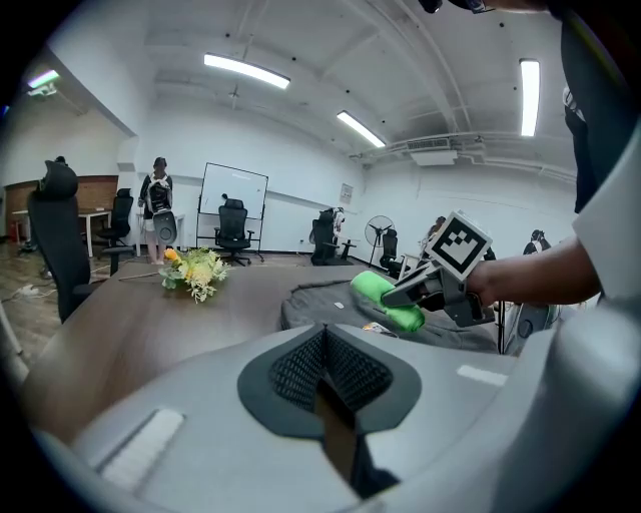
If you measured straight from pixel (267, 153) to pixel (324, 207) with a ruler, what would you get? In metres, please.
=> 1.86 meters
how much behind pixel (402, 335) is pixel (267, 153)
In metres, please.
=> 2.47 meters
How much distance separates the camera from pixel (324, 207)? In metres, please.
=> 3.86 meters
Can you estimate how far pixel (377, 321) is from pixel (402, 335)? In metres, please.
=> 0.07 meters
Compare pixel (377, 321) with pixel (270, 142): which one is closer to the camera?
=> pixel (377, 321)
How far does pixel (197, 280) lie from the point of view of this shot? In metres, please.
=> 0.32 meters
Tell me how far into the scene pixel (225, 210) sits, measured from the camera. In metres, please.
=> 2.27 meters
